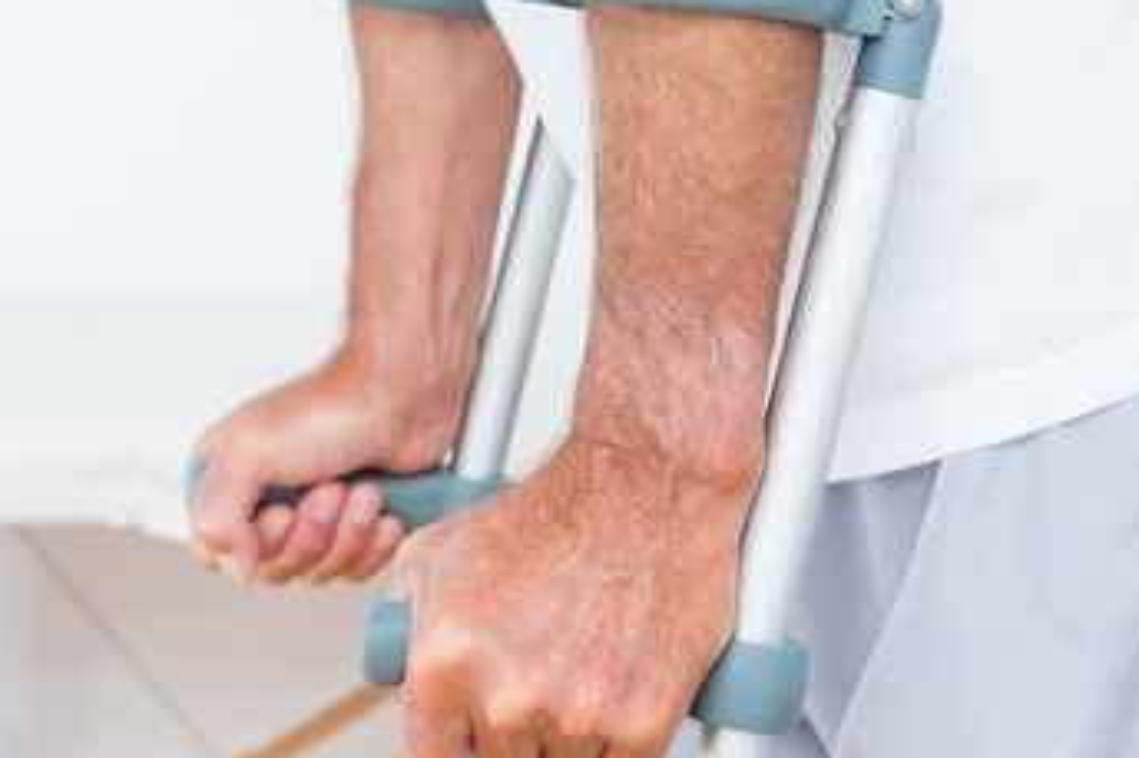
- the padded handle grip at pixel <716, 703> longest visible dimension: 13 cm
